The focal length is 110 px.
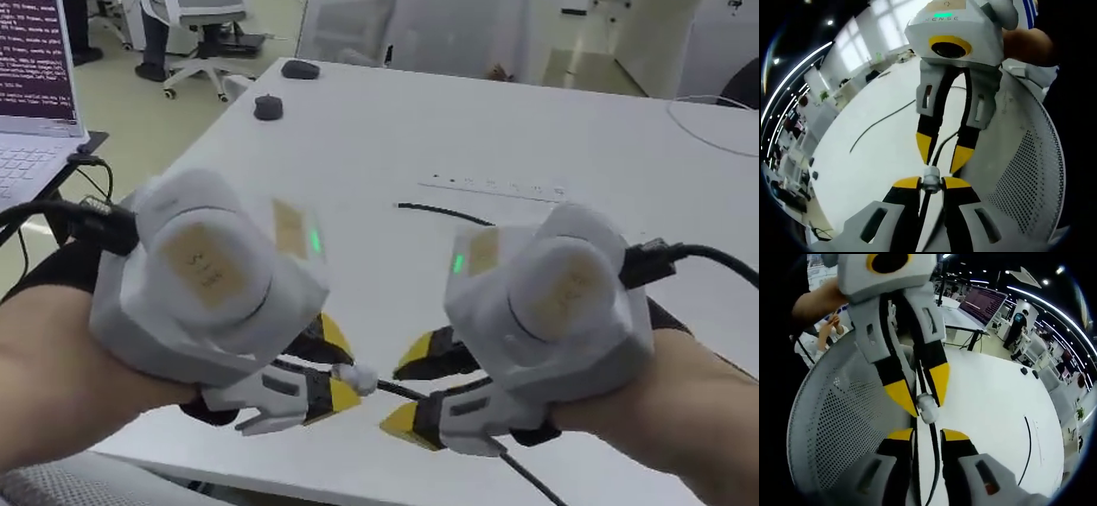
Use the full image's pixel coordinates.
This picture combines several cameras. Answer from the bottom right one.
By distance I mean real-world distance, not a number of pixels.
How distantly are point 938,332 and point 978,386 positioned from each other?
37.5 centimetres

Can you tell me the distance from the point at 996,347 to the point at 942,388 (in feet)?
11.233

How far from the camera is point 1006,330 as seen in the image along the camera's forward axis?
9.790 ft

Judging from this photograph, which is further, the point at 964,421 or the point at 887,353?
the point at 964,421

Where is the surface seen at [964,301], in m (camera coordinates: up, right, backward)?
(0.562, 0.246, -0.604)

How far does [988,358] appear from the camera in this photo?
1.900ft

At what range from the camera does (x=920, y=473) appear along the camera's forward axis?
0.190m

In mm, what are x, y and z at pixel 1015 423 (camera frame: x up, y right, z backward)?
(-169, 346, -323)

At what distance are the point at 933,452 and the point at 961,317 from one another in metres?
0.643

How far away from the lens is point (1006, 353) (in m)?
2.669

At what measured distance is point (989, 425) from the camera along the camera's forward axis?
12.02 inches

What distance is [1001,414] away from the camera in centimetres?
34.1

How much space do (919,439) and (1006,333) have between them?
434.1 centimetres

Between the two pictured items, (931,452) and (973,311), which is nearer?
(931,452)

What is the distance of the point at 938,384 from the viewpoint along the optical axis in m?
0.102

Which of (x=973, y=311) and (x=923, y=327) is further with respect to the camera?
(x=973, y=311)

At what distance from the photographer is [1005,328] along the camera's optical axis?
9.797 ft
